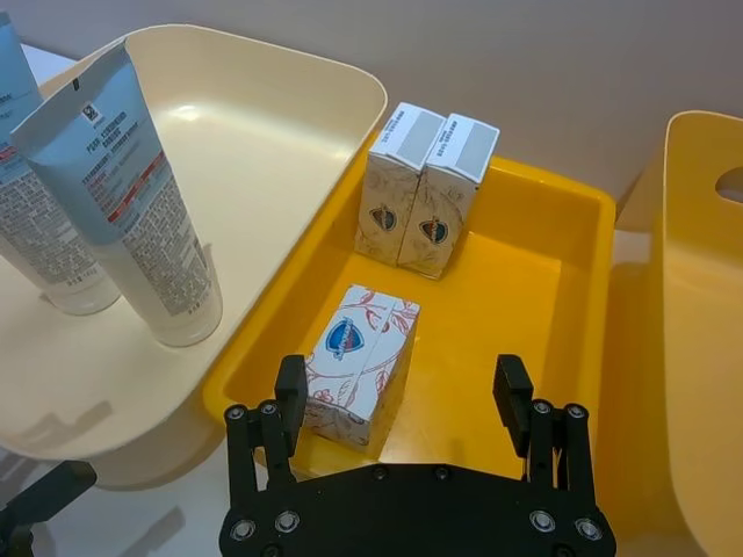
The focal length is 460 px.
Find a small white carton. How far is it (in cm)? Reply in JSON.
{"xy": [398, 153], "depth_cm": 27.7}
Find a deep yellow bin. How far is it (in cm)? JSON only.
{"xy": [523, 289], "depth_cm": 34.9}
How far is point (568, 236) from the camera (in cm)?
34.4
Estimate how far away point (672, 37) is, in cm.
28.7
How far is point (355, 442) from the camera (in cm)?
19.7
